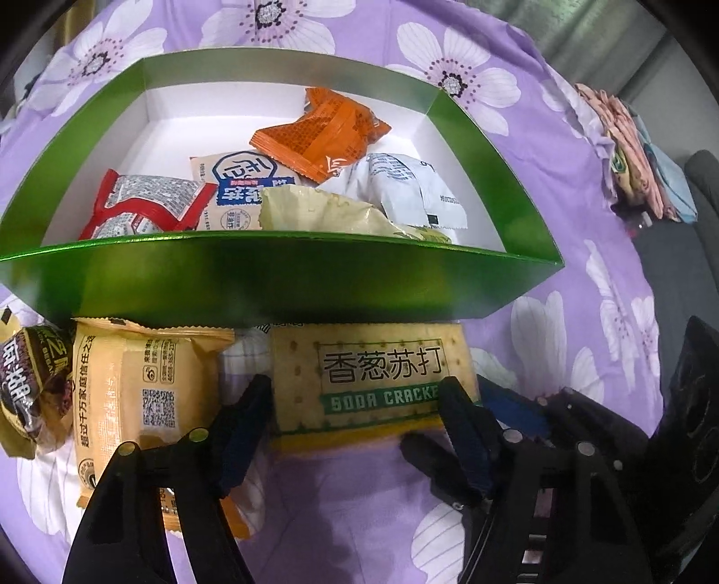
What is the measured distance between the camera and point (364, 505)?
0.337ft

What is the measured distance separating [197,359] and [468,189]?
0.652ft

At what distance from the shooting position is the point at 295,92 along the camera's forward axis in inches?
6.95

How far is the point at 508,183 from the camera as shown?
0.468 feet

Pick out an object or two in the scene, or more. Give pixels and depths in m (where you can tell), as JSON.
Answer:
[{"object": "brown packet", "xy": [31, 391]}, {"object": "soda cracker pack", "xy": [372, 382], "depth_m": 0.114}, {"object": "yellow packet", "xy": [139, 405], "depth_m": 0.071}, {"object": "green box", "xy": [277, 274], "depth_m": 0.083}]

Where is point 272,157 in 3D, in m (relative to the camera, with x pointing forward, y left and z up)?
(0.148, 0.052, 0.092)

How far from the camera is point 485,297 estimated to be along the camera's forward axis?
5.27 inches

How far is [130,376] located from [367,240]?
0.09 metres

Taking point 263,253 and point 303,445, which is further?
point 303,445

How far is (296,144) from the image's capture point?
0.14m

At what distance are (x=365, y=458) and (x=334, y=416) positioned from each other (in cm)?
3.1

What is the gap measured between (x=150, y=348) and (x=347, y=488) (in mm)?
100

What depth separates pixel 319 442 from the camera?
97 mm

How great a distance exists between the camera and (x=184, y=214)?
119 millimetres

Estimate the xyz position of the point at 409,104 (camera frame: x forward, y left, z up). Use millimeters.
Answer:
(203, -49, 187)

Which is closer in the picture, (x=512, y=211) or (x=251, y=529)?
(x=251, y=529)

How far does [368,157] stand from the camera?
13.4 cm

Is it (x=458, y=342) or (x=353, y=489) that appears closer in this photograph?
(x=353, y=489)
